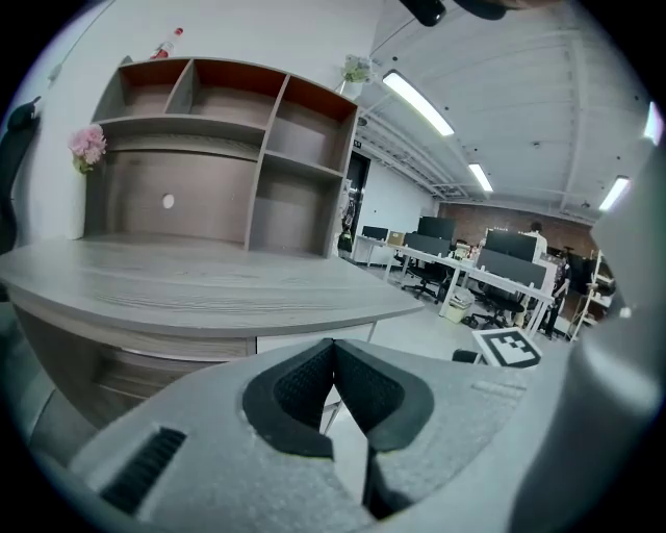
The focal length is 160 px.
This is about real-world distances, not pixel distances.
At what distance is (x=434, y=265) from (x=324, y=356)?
2.874m

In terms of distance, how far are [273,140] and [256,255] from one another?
40.5cm

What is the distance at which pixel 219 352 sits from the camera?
166 millimetres

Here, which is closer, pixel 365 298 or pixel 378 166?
pixel 365 298

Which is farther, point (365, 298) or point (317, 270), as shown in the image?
point (317, 270)

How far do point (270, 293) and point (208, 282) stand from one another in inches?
3.68

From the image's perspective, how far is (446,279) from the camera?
7.727 ft

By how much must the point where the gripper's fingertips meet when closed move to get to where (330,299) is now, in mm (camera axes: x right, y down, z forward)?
(-14, -2, 126)

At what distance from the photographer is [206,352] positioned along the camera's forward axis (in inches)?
6.19

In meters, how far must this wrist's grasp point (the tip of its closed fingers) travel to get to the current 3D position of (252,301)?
0.131

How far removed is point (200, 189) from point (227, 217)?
5.10 inches

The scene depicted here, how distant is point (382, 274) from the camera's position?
349.9cm

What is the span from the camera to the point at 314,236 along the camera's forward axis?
0.597 metres

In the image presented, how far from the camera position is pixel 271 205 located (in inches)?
19.90

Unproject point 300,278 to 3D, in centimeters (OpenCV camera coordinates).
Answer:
(-6.4, 2.5, 29.2)

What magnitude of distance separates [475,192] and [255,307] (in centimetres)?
561.0

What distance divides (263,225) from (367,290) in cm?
42.1

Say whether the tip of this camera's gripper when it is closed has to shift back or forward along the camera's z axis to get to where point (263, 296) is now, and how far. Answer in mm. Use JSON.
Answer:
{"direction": "forward", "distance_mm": 89}

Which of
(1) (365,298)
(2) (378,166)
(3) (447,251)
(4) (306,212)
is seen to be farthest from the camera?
(2) (378,166)

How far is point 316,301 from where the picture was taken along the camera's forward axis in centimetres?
21.9

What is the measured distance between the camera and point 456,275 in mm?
1757

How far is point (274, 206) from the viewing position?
51.1 cm

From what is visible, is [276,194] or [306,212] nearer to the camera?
[276,194]

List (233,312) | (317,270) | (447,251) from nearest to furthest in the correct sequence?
1. (233,312)
2. (317,270)
3. (447,251)

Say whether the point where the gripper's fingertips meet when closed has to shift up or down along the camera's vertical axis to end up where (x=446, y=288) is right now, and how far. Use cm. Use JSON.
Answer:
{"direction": "down", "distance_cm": 36.7}

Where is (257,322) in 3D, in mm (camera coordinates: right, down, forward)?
(-78, 58, 147)

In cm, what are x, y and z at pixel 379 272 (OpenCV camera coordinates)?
(104.9, 16.3, 360.5)
